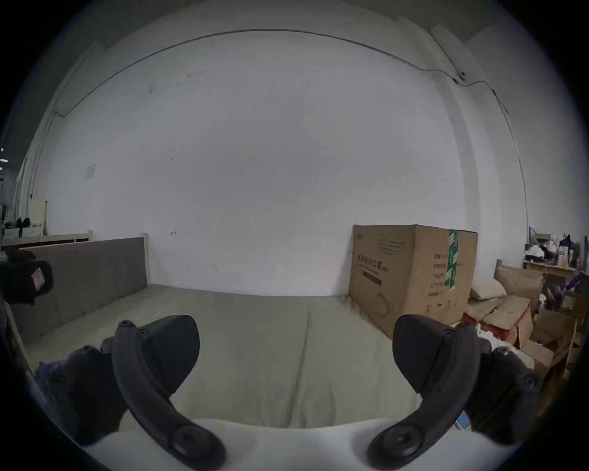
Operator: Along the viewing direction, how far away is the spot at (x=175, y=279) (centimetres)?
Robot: ~105 cm
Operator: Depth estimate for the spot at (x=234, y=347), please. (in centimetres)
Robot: ~54 cm
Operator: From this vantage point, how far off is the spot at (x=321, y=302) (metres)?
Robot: ~1.03 m
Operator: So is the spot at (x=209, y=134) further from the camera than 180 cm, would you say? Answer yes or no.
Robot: No
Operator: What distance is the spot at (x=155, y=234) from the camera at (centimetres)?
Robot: ~102 cm
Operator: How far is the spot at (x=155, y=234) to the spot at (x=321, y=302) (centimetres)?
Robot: ~126 cm
